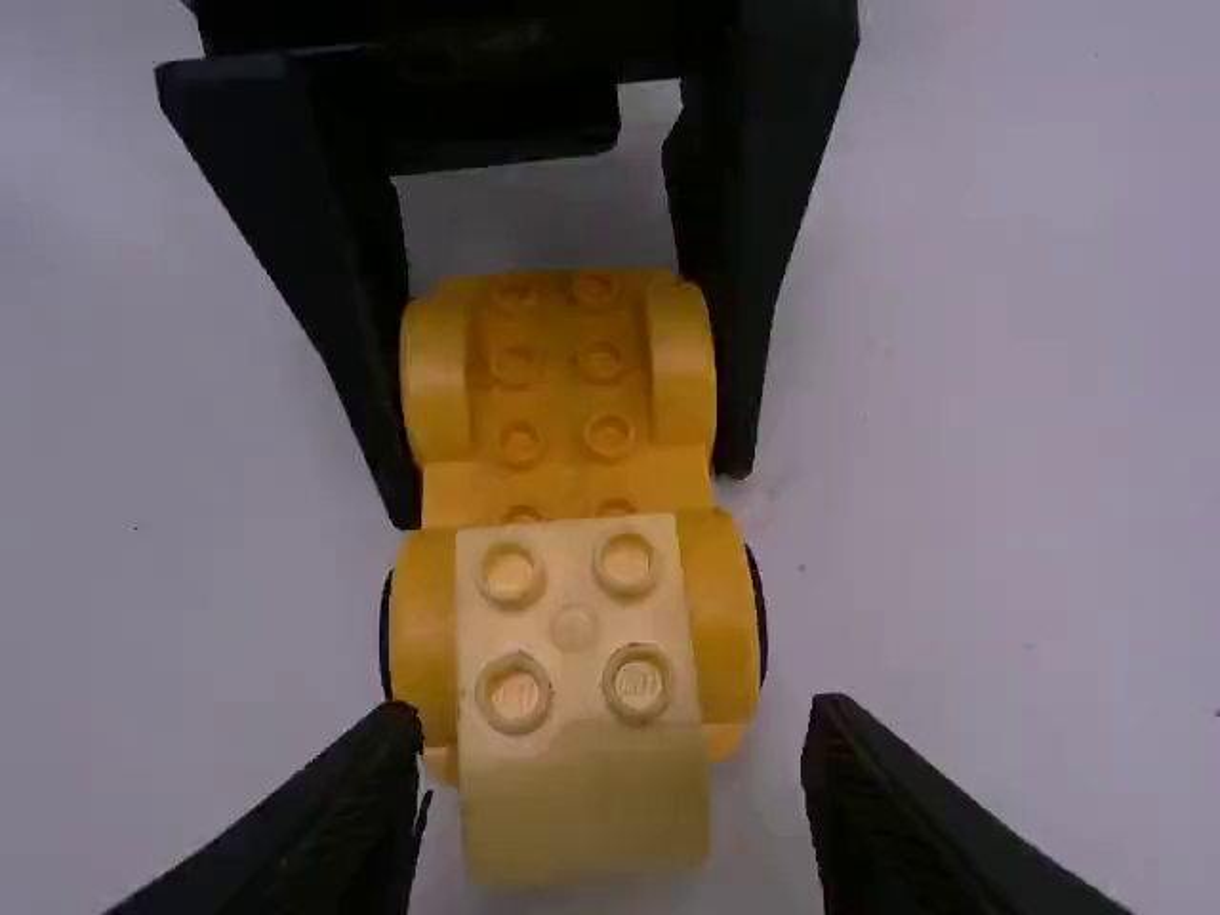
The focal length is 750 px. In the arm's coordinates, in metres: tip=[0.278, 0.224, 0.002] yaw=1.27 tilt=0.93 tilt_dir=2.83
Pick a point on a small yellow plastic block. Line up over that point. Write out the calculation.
Small yellow plastic block: at (582, 761)
Spot straight below the gripper: (617, 743)
Offset right in the image ≈ -0.005 m
Offset up in the image ≈ -0.001 m
Image right, in the arm's axes = (cos(yaw), sin(yaw)) = (cos(1.27), sin(1.27)) = (0.296, 0.955)
Image up, in the arm's axes = (-sin(yaw), cos(yaw)) = (-0.955, 0.296)
Move = offset right × image right + offset up × image up = -0.005 × (0.296, 0.955) + (-0.001) × (-0.955, 0.296) = (-0.001, -0.005) m
New position = tip + move = (0.278, 0.224) + (-0.001, -0.005) = (0.277, 0.219) m
Length of the move = √((-0.001)² + (-0.005)²) = 0.005 m
Already lined up (within 0.02 m)? 0.005 < 0.02, so yes
